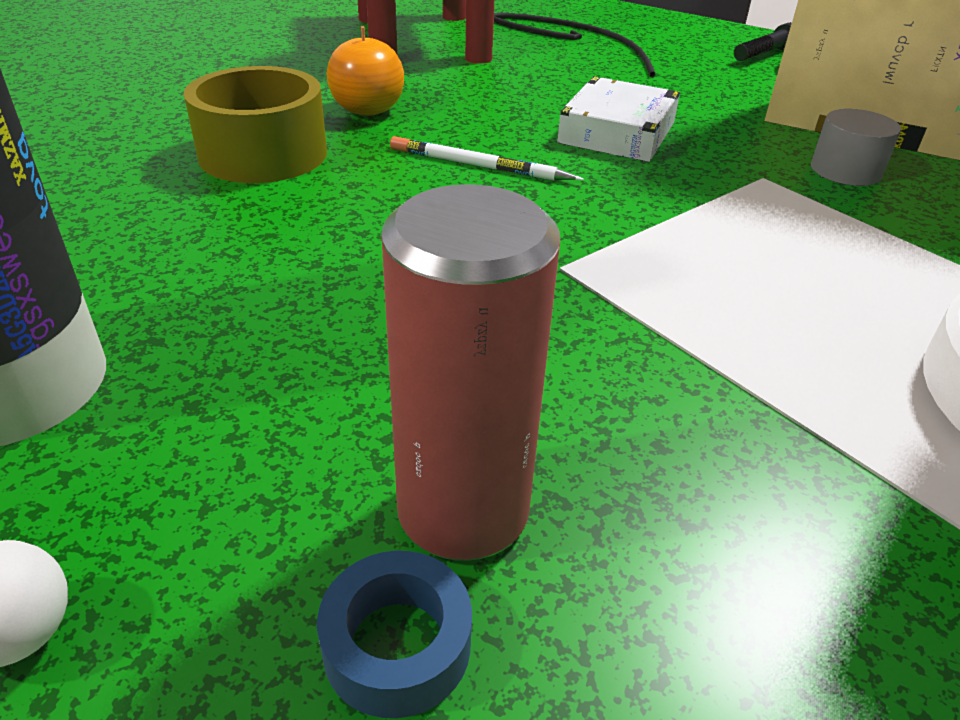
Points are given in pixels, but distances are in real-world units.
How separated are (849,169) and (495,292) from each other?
1.435 feet

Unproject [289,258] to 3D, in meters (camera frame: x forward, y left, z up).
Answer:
(0.451, 0.113, 0.060)

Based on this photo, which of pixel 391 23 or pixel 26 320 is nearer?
pixel 26 320

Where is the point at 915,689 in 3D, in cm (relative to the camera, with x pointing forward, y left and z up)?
(25.8, -14.7, -11.2)

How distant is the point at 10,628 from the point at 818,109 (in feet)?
2.062

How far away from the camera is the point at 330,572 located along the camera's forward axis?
28.6 cm

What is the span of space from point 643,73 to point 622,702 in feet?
2.002

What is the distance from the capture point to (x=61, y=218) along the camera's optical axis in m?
0.478

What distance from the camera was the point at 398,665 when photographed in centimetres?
23.9

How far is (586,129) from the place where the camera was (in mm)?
573

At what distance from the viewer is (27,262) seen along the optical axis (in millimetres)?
302

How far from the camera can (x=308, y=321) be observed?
40.5 cm

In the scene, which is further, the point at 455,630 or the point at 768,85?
the point at 768,85

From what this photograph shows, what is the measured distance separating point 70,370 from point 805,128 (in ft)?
1.855

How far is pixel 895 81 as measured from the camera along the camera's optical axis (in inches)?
22.71

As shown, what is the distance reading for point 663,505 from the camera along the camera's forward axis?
31.6 cm

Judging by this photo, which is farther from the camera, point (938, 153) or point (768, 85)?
point (768, 85)
